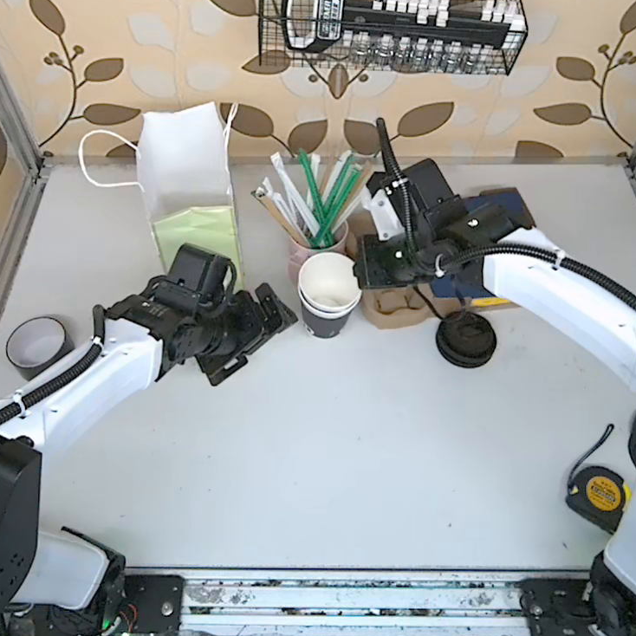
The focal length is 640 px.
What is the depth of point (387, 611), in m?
0.763
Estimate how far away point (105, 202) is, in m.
0.818
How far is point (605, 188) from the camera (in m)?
1.198
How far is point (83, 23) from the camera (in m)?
1.046
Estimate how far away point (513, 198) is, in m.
1.105
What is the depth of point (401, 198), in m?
0.697
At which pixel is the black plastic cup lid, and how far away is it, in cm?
(464, 339), 96.3 cm
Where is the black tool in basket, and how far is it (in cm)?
(317, 17), 86.1 cm
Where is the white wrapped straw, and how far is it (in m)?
(299, 200), 0.980 m
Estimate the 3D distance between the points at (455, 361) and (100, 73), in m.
0.763
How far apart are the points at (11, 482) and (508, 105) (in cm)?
101.9
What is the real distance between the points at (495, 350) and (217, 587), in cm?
50.6
